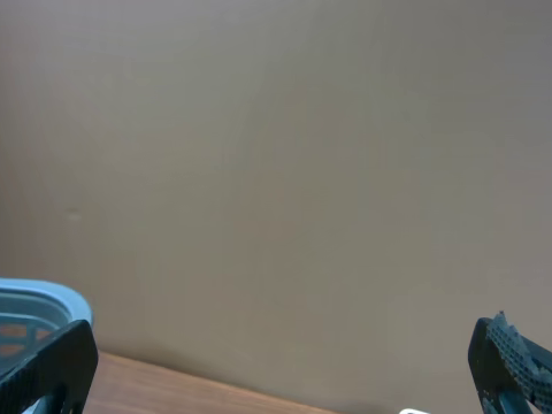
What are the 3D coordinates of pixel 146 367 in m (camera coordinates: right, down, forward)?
(-0.231, 0.287, 0.668)

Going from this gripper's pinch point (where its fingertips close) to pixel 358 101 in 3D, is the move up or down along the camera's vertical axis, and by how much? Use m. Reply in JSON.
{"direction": "up", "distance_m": 0.178}

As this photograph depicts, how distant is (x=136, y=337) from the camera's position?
67.7 centimetres

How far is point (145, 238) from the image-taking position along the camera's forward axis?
61.5 cm

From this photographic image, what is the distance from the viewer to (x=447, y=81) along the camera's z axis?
480 millimetres

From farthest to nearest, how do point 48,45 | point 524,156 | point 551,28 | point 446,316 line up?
point 446,316, point 48,45, point 524,156, point 551,28

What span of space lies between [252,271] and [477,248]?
1.139 feet

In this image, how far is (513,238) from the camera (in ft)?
1.749

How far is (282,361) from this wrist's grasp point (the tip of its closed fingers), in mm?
607

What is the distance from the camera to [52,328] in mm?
371

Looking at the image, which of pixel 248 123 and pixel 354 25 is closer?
pixel 354 25

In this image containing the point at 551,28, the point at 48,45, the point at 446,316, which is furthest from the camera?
the point at 446,316

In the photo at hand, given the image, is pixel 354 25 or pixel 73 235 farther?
pixel 73 235

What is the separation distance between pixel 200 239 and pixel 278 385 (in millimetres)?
306

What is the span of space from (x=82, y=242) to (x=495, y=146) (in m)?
0.653

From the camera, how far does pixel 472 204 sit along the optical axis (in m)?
0.526

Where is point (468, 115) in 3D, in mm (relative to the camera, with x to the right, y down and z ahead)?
(258, -122, 490)

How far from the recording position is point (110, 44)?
1.725ft

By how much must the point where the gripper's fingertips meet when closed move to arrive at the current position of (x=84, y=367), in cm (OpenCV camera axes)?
(-4.8, 0.5, -0.4)

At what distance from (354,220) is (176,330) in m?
0.370

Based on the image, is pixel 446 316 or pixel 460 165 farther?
pixel 446 316

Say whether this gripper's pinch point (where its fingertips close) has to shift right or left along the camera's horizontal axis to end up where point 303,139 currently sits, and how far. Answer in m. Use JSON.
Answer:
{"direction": "right", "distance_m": 0.037}

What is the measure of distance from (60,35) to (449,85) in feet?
1.773

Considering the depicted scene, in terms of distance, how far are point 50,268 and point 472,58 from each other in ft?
2.408

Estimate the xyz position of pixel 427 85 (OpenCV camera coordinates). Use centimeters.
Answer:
(20.0, -16.0, 48.6)

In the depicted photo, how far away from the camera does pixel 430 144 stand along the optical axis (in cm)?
51.0

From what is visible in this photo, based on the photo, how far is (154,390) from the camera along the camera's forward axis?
624 mm
